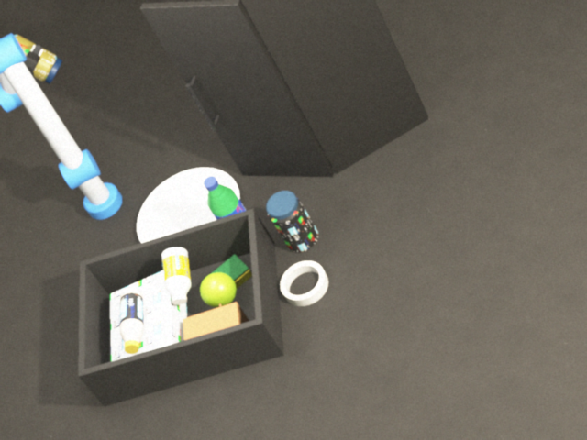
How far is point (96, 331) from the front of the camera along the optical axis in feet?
11.367

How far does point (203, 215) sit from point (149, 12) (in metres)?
0.549

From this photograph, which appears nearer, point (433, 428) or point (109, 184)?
point (433, 428)

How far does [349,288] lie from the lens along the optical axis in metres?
3.374

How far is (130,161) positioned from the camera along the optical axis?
3.838 m

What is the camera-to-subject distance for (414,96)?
3519mm

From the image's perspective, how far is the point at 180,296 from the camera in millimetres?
3381

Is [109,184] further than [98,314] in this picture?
Yes

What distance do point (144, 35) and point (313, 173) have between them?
29.48 inches

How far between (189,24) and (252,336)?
633mm

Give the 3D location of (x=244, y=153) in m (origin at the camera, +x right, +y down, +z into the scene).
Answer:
(-0.107, -0.145, 3.599)

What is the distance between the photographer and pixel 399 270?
132.06 inches

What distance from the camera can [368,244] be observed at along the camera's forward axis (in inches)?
134.91

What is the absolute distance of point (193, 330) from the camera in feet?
11.018

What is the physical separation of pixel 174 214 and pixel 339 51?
1.908 feet

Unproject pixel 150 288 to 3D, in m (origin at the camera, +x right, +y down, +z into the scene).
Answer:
(-0.299, 0.143, 3.461)

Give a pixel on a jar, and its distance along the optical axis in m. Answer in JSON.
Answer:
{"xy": [292, 221], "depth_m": 3.398}

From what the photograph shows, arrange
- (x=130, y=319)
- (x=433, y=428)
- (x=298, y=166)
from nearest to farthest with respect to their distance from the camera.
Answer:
(x=433, y=428) < (x=130, y=319) < (x=298, y=166)
